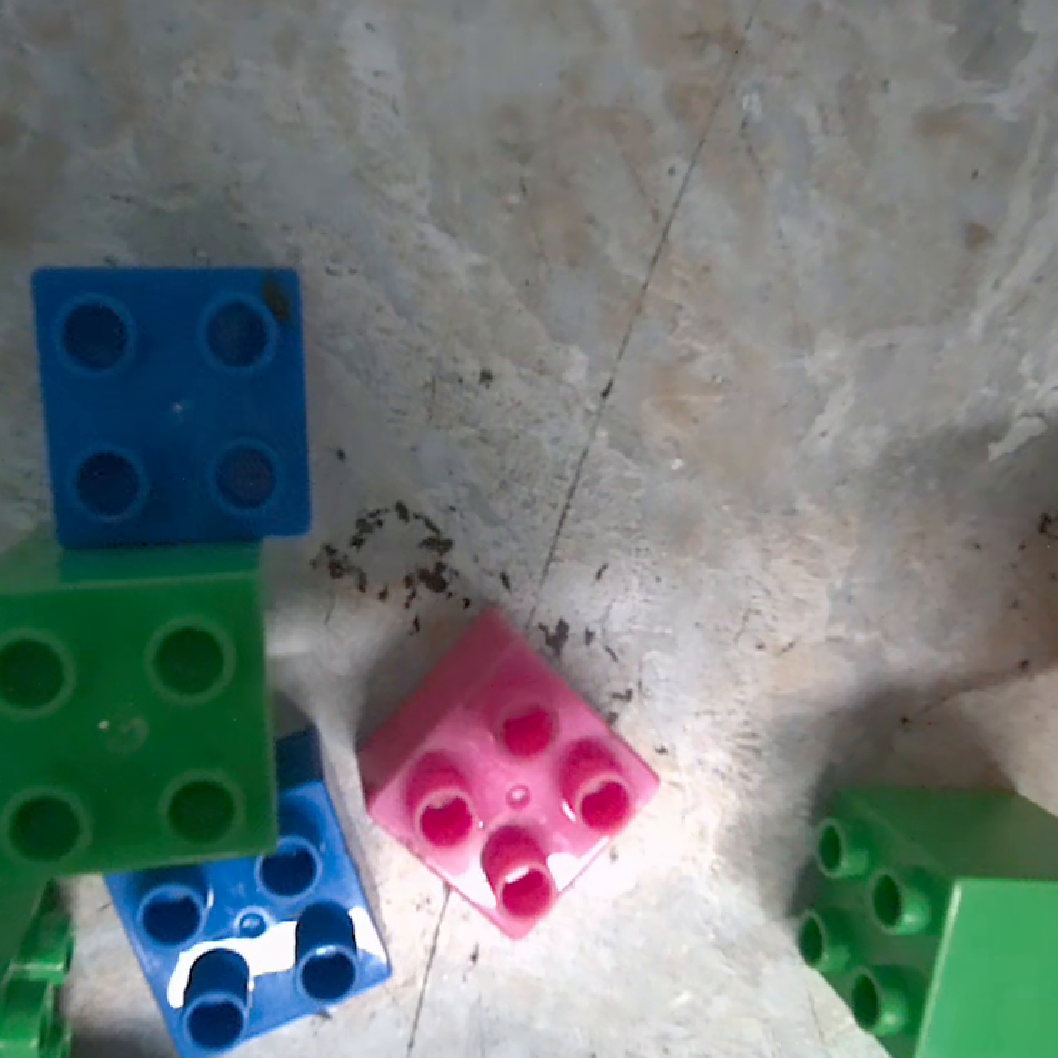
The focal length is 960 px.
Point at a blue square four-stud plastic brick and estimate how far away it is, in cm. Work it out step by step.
Location: (170, 348)
Endpoints: (45, 410), (305, 397)
Size in pixels = √((305 - 45)² + (410 - 397)²) = 260 px
Actual size ≈ 3.2 cm
Depth = focal length × actual size / size in pixels = 960 × 3.2 / 260 = 11.8 cm
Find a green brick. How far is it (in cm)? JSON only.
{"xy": [962, 932], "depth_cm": 14.7}
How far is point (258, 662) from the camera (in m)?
0.109
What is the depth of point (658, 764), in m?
0.168
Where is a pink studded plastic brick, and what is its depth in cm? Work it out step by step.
Location: (505, 782)
Endpoints: (424, 861), (576, 696)
Size in pixels = √((576 - 424)² + (861 - 696)²) = 224 px
Actual size ≈ 3.1 cm
Depth = focal length × actual size / size in pixels = 960 × 3.1 / 224 = 13.3 cm
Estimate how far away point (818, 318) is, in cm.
15.8
